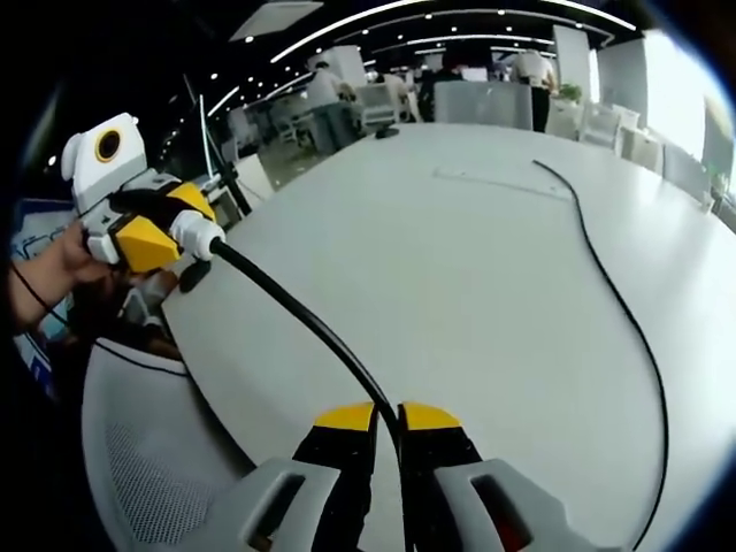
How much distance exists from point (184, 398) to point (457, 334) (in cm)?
36.2

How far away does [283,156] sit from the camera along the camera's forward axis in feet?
12.71

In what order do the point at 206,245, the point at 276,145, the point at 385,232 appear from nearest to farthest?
the point at 206,245 < the point at 385,232 < the point at 276,145

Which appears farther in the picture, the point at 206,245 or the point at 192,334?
the point at 192,334

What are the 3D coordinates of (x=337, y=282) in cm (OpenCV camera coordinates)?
(-5.5, -0.4, 31.8)

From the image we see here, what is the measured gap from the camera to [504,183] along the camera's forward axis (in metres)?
0.41

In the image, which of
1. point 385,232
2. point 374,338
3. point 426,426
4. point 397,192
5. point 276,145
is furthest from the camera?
point 276,145

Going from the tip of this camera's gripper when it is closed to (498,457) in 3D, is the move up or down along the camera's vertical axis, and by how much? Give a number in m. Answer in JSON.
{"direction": "down", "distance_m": 0.074}

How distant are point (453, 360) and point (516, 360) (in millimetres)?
61

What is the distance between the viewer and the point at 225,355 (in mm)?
273

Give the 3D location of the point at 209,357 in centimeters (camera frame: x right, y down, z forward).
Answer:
(-24.3, 10.3, 27.8)

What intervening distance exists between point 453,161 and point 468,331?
46.8 centimetres

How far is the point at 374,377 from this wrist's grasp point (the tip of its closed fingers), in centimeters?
9.5

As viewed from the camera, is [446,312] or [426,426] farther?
[446,312]

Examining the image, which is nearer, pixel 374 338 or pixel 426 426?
pixel 426 426

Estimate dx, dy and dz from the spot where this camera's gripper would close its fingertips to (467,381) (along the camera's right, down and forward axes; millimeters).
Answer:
(74, 22, 68)

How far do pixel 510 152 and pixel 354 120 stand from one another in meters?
3.16

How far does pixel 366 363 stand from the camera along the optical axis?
229 millimetres

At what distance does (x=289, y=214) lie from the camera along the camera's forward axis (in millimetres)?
510

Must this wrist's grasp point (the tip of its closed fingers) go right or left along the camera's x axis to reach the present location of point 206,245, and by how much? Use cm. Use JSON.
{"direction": "left", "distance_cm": 9.6}

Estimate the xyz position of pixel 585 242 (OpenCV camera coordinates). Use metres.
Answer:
(0.308, -0.065, 0.261)

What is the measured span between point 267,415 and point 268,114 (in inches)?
226.45

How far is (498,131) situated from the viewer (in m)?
0.69

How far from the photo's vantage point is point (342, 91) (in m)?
2.57

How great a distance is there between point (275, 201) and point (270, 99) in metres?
5.34

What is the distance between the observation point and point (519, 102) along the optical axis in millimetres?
656

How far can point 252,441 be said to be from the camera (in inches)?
7.39
